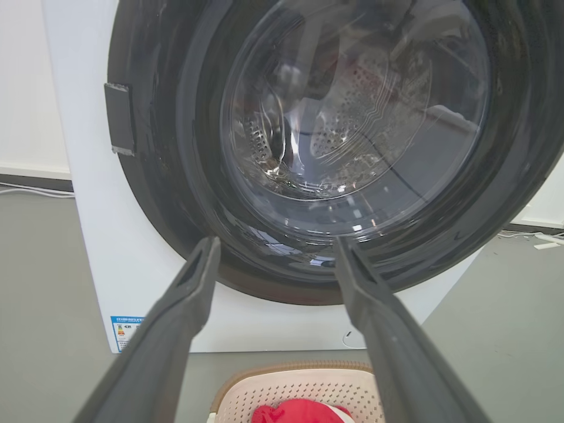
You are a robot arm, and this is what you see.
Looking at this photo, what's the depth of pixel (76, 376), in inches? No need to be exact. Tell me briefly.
Pixel (76, 376) is at a depth of 17 inches.
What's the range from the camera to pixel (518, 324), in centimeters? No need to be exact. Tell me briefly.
Pixel (518, 324) appears at a camera distance of 66 centimeters.
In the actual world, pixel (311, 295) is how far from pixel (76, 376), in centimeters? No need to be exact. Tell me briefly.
Pixel (76, 376) lies at a distance from pixel (311, 295) of about 39 centimeters.
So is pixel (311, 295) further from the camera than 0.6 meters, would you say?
no
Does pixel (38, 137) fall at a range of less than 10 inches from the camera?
no
